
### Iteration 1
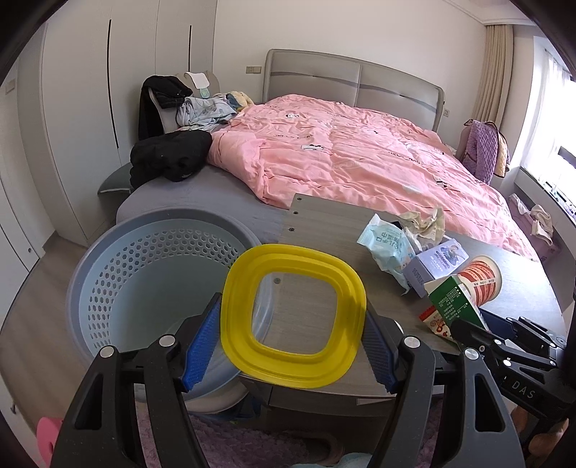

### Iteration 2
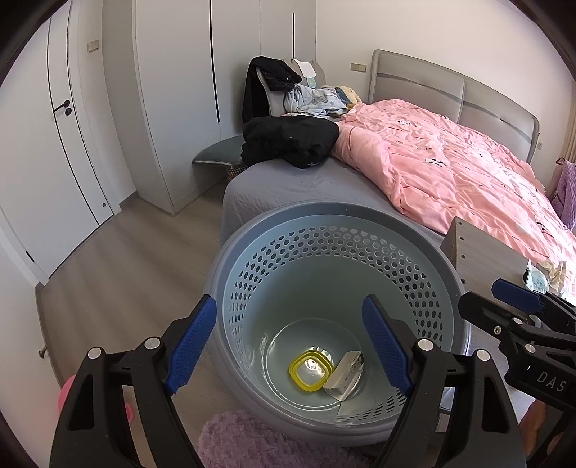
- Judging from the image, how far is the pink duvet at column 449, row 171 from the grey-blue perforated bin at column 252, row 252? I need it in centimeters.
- 75.5 cm.
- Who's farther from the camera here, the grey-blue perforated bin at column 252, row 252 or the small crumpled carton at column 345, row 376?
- The small crumpled carton.
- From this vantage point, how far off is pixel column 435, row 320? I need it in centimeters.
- 20.5 cm.
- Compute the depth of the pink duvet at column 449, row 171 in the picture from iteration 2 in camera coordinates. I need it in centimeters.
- 60.4 cm.
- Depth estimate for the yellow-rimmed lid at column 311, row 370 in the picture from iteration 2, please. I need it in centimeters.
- 34.7 cm.
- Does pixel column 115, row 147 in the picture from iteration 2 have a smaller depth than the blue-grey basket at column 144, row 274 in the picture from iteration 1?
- No.
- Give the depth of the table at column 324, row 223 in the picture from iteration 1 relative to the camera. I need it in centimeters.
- 33.8 cm.
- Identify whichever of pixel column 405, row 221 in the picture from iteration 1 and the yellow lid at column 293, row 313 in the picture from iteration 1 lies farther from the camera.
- Pixel column 405, row 221 in the picture from iteration 1.
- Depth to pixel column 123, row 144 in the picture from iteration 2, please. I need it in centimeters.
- 110.0 cm.
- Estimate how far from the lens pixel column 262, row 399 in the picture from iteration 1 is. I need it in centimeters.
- 32.7 cm.
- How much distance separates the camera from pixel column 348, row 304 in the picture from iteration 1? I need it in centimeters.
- 10.3 cm.
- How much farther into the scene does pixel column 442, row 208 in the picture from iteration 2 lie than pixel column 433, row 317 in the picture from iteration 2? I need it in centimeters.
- 27.2 cm.
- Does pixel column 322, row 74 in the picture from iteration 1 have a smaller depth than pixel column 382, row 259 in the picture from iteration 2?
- No.
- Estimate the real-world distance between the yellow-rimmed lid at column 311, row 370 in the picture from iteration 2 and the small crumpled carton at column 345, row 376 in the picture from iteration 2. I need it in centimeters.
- 6.1 cm.
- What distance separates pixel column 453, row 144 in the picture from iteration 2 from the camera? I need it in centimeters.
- 94.8 cm.
